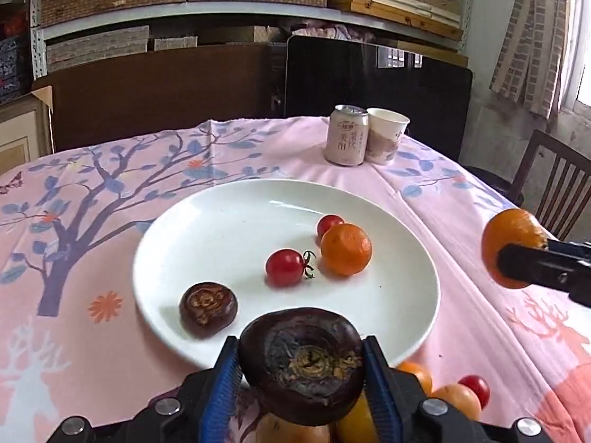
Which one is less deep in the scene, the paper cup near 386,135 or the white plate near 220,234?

The white plate.

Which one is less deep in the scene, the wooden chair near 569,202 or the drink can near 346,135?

The drink can.

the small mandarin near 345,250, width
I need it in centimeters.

5 cm.

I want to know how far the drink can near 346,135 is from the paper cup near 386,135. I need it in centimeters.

7 cm.

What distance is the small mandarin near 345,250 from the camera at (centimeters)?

27 cm.

